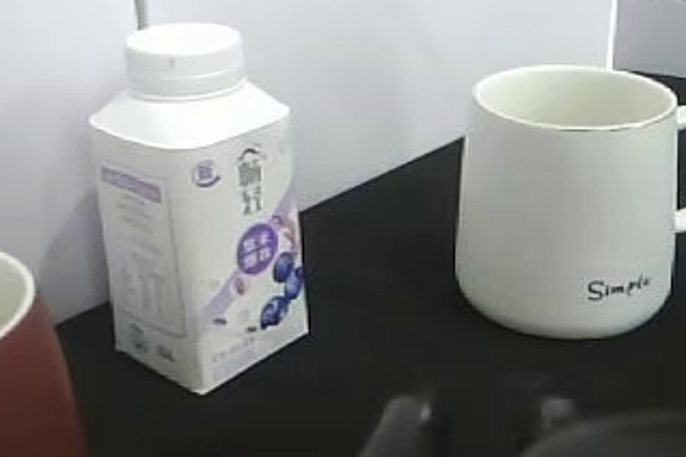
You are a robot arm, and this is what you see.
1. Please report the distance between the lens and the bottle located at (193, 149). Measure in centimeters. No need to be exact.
Approximately 35 cm.
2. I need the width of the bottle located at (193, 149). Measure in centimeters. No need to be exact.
Approximately 7 cm.
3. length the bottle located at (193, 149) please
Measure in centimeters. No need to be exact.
Approximately 13 cm.
